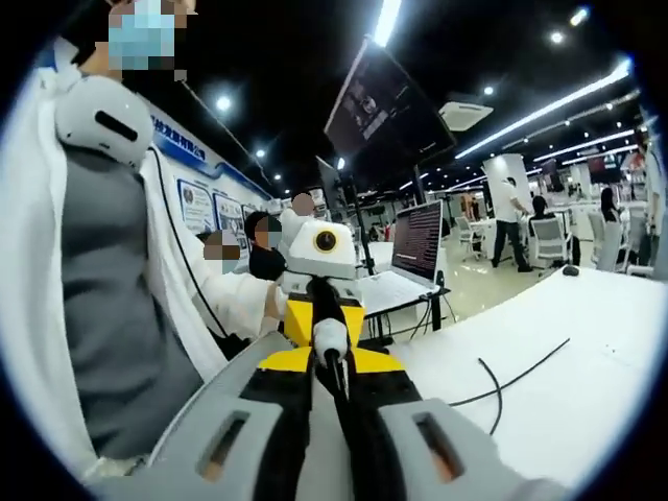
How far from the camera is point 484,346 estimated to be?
1.436 feet

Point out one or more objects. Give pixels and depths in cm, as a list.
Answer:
- gland [331, 335]: 12.3 cm

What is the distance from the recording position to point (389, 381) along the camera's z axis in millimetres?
76

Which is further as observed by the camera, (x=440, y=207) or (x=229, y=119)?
(x=229, y=119)

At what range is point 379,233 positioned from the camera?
4861 mm

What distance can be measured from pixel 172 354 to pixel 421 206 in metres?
0.718

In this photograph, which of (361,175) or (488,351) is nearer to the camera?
(488,351)

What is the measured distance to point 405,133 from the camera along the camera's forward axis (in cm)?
49.9

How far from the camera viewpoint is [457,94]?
2061 millimetres

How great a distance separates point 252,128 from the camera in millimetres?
2834

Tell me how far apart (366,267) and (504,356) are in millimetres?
1189

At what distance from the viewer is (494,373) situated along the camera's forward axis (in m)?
0.330

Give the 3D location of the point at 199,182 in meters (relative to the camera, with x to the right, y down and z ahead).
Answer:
(-1.615, -0.851, 2.198)

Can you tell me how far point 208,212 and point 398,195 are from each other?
12.265 feet

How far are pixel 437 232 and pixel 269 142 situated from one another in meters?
3.698

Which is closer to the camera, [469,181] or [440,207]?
[440,207]

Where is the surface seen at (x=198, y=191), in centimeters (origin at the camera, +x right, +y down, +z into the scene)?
(-157.8, -71.5, 215.1)

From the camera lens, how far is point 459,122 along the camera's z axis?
8.668ft
